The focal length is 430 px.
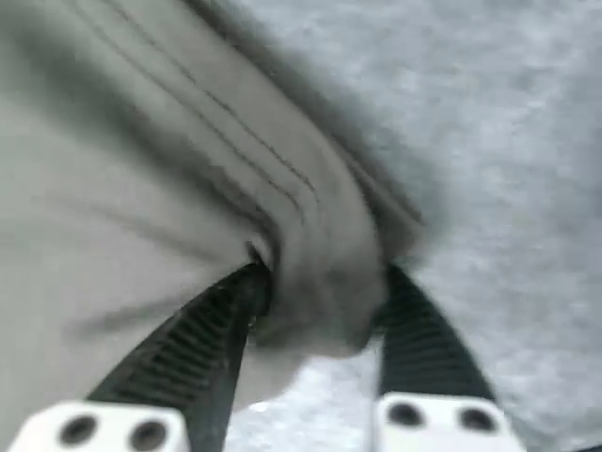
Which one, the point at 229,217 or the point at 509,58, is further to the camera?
the point at 229,217

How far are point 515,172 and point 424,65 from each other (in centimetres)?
3.3

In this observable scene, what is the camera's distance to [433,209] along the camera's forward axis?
0.108 metres

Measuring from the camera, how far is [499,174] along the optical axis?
102 mm

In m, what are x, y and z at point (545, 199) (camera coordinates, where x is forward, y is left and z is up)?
(0.102, -0.060, 0.005)

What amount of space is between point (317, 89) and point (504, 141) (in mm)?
45

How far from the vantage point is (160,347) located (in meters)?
0.093

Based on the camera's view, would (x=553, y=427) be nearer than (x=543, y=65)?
No

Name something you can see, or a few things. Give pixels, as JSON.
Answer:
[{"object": "olive shirt", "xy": [188, 169]}]

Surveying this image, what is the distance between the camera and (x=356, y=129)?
103 mm

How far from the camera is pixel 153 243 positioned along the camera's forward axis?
0.129 meters

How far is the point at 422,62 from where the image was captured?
9.4 cm

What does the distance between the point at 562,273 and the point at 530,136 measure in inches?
1.49

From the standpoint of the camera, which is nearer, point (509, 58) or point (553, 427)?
point (509, 58)

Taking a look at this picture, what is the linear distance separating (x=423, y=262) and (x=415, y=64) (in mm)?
50

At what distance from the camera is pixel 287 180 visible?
0.111m

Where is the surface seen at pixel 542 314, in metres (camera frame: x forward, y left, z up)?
(0.115, -0.066, -0.025)

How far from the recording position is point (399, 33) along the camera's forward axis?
0.093 metres
